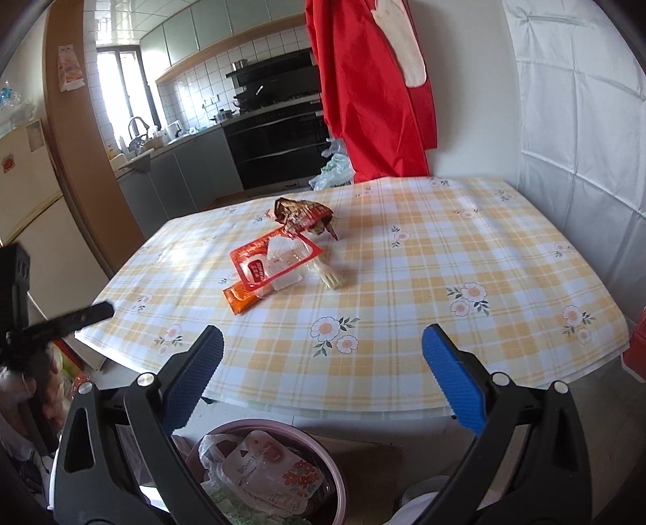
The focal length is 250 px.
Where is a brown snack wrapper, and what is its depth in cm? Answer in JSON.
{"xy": [299, 215], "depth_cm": 42.2}
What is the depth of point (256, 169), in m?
2.129
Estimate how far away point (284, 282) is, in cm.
38.7
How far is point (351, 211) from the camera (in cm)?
56.3
